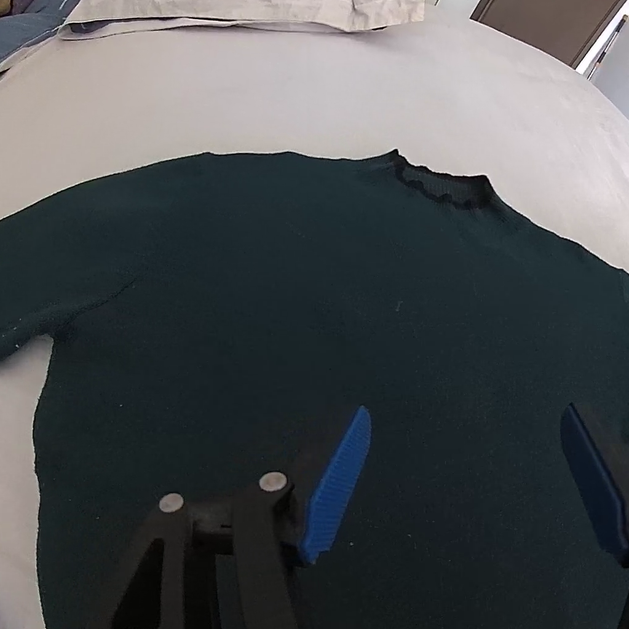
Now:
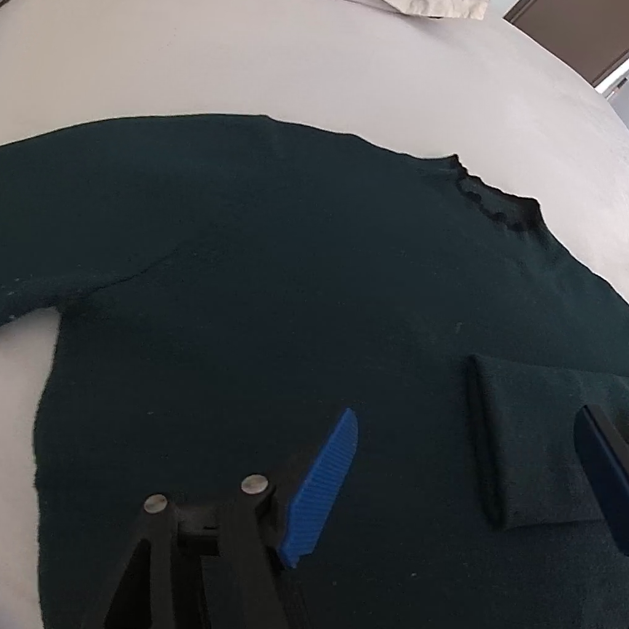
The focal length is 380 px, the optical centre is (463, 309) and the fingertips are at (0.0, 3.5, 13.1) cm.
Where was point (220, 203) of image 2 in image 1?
[169, 232]
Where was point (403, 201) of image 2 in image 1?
[339, 200]
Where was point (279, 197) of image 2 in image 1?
[219, 218]
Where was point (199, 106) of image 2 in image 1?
[152, 157]
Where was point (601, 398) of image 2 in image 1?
[588, 365]
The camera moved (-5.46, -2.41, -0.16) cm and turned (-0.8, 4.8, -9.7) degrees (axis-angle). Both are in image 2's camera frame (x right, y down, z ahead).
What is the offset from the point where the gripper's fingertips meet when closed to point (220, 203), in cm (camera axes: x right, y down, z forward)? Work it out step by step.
Same point in image 1: (169, 232)
Lens distortion: too large to triangulate
Estimated depth ≈ 16.0 cm
Right of the camera ≈ -12.5 cm
Down from the camera ≈ -5.4 cm
From the fingertips = (right, down, depth) - fingertips = (-12.5, -5.4, 16.0) - (0.0, 3.5, 13.1) = (-12.5, -8.9, 2.9) cm
Between the fingers? no
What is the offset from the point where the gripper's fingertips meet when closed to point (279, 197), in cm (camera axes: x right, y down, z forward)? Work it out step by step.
Same point in image 1: (219, 218)
Lens distortion: too large to triangulate
Estimated depth ≈ 18.5 cm
Right of the camera ≈ -10.2 cm
Down from the camera ≈ -6.2 cm
From the fingertips = (right, down, depth) - fingertips = (-10.2, -6.2, 18.5) - (0.0, 3.5, 13.1) = (-10.2, -9.7, 5.4) cm
Between the fingers? no
